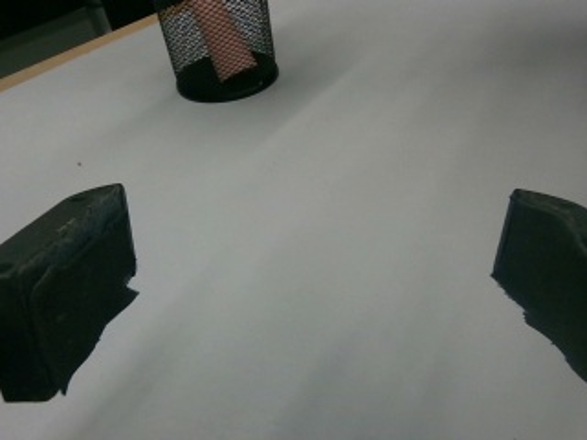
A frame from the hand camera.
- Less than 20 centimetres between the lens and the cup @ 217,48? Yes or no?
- No
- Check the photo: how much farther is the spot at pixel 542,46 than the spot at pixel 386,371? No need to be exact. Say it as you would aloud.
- Eighteen centimetres
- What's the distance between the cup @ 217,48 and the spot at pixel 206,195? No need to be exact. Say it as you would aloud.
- Twelve centimetres
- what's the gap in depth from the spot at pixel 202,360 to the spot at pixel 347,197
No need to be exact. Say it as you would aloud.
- Six centimetres
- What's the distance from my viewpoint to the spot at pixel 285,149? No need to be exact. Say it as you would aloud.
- Twenty-five centimetres
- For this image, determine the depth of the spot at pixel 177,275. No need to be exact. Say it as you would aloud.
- Eighteen centimetres
